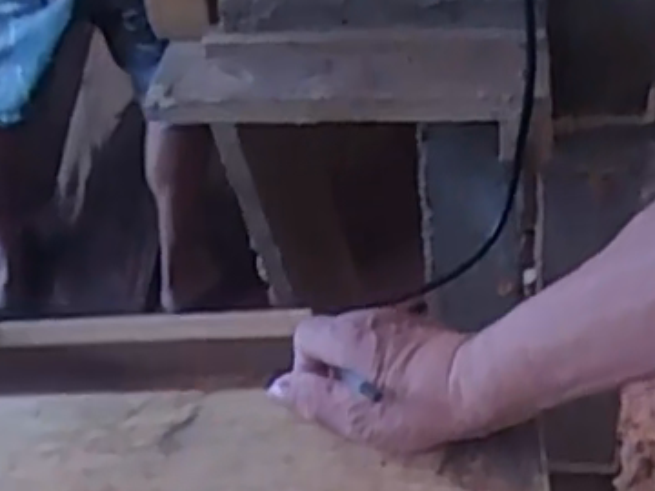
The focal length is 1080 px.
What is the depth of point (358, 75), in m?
0.791
